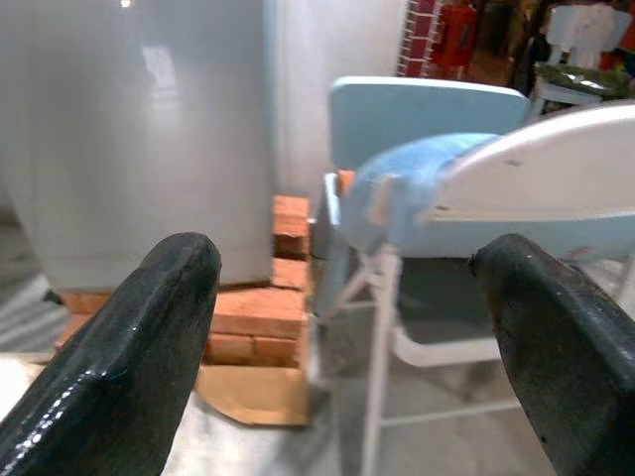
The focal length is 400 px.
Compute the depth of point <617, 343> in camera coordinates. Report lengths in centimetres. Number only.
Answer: 6.2
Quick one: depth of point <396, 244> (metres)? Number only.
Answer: 0.490
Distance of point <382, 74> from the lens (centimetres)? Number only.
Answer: 100.1
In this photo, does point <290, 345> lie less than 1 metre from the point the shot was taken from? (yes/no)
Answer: Yes
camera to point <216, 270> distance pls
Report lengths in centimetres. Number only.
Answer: 9.8
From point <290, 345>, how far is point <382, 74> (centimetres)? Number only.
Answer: 68.8
